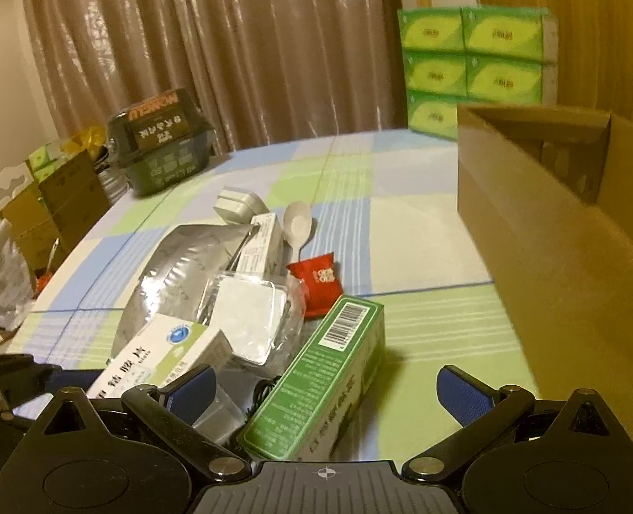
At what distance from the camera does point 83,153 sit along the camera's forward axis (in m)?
1.116

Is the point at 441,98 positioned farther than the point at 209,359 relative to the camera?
Yes

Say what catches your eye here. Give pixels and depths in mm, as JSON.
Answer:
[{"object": "open cardboard box", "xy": [569, 262], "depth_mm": 141}, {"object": "red packet", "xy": [318, 280], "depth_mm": 292}, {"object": "green carton", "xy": [322, 380], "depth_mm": 166}, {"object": "white spoon", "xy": [297, 230], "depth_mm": 383}, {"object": "dark wrapped basket", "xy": [162, 143], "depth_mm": 551}]

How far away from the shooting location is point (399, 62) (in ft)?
4.078

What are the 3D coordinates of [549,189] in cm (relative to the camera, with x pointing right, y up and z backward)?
(12.5, 3.9, -15.2)

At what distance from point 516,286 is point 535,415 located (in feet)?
0.579

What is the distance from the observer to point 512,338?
0.225m

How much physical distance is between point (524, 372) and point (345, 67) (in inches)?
55.23

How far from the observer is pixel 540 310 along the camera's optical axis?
180 mm

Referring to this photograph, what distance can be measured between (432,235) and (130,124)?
523 mm

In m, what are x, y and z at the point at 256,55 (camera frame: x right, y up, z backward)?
(-0.257, 0.868, -1.267)

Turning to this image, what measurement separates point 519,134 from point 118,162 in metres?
0.623

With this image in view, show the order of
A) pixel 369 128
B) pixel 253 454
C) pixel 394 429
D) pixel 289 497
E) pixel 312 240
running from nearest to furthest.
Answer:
pixel 289 497 → pixel 253 454 → pixel 394 429 → pixel 312 240 → pixel 369 128

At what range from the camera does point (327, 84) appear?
4.410 feet

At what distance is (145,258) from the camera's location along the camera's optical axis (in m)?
0.420

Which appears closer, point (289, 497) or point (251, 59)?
point (289, 497)

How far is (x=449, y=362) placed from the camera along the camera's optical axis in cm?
22.3

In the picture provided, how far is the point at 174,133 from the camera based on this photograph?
22.02 inches
